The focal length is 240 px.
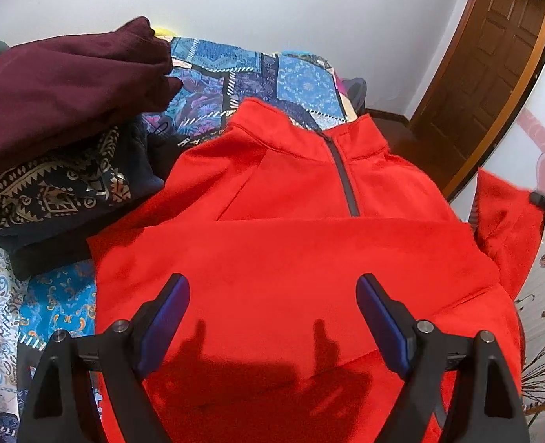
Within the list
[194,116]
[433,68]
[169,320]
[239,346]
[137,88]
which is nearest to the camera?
[169,320]

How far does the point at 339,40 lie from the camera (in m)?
1.127

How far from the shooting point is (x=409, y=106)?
5.710ft

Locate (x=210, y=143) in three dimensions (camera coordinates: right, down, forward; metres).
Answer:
(-0.068, -0.086, 0.250)

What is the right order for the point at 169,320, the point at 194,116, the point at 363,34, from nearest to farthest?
the point at 169,320, the point at 194,116, the point at 363,34

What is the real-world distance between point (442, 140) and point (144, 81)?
2.061 metres

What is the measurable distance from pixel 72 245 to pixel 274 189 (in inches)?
9.73

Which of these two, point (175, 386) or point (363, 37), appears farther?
point (363, 37)

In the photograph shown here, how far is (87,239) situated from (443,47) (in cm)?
232.6

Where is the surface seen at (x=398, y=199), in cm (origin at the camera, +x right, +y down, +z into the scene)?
(15.1, -2.6, 25.9)

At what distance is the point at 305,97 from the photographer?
0.547 meters

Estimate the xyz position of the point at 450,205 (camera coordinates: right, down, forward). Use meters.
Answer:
(0.992, -0.085, 1.079)

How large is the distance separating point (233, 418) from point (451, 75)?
7.211 ft

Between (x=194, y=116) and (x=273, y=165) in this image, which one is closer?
(x=273, y=165)

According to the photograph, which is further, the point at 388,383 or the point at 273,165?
the point at 273,165

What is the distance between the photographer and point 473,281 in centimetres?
20.0

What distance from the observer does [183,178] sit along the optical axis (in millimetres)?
234

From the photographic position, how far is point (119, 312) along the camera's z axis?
175mm

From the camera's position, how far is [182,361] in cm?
15.1

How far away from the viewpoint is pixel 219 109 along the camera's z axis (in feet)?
1.082

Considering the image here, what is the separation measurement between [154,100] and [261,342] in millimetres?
213

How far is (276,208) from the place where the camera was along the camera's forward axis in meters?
0.255
